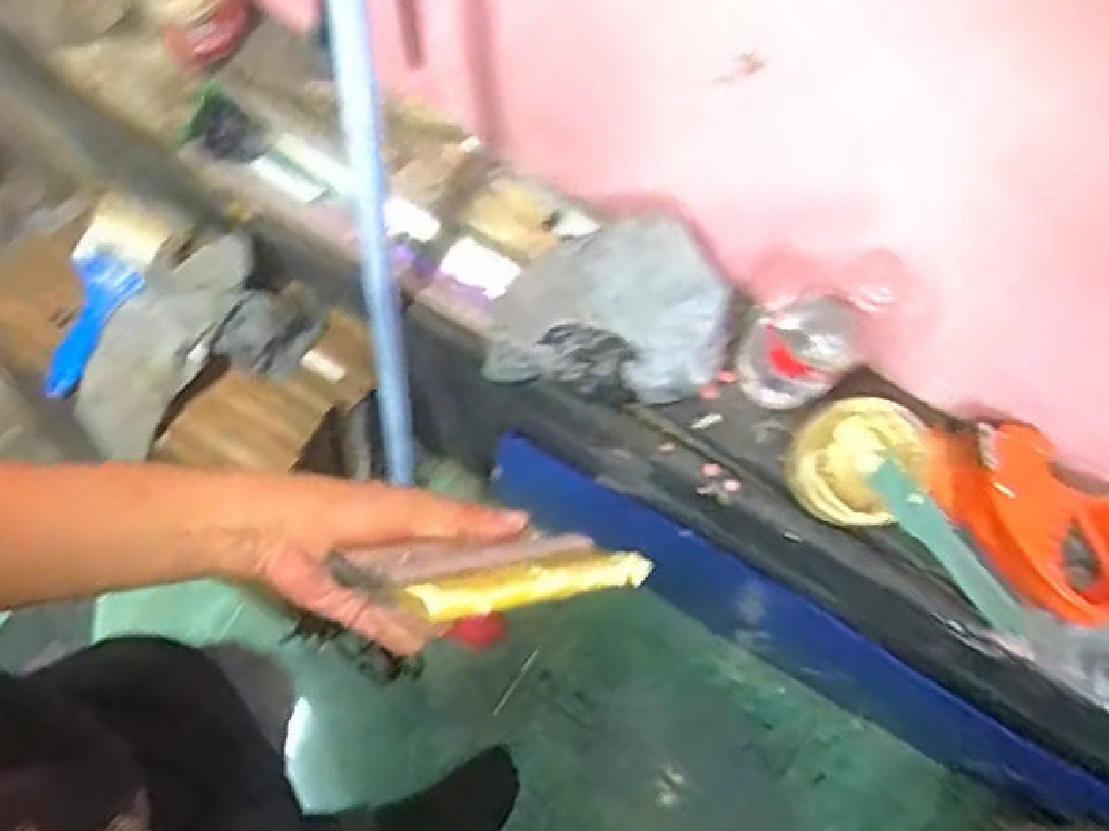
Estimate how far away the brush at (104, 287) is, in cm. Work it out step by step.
Opposite edges: (146, 205), (44, 389)
Actual span across the view ≈ 21.9 cm
Span in pixels = √((146 - 44)² + (389 - 205)²) = 210 px
Focal length ≈ 940 px
Depth = focal length · actual span / span in pixels = 940 · 21.9 / 210 = 98.0 cm
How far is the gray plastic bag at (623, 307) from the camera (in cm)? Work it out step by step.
Opposite edges: (492, 310), (730, 310)
Actual span across the view ≈ 17.9 cm
Span in pixels = 730 - 492 = 238 px
Depth = focal length · actual span / span in pixels = 940 · 17.9 / 238 = 70.7 cm
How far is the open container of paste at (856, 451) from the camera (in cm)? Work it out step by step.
Opposite edges: (783, 462), (929, 462)
Actual span across the view ≈ 10.9 cm
Span in pixels = 929 - 783 = 146 px
Depth = focal length · actual span / span in pixels = 940 · 10.9 / 146 = 70.2 cm
